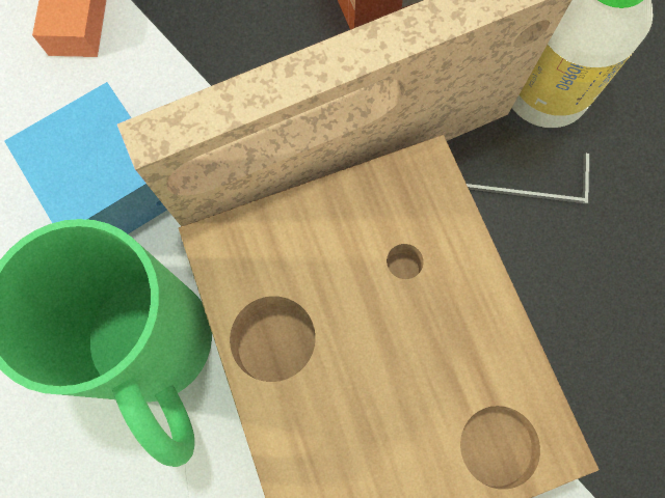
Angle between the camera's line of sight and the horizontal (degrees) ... 74°
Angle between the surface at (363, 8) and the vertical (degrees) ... 0°
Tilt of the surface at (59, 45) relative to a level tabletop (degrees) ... 90°
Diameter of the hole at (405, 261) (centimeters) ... 2 centimetres
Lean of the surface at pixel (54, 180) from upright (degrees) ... 90°
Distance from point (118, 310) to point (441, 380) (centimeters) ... 17 centimetres
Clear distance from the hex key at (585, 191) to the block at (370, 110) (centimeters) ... 2 centimetres
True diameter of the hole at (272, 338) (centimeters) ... 4 centimetres
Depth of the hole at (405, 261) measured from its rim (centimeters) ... 2 centimetres
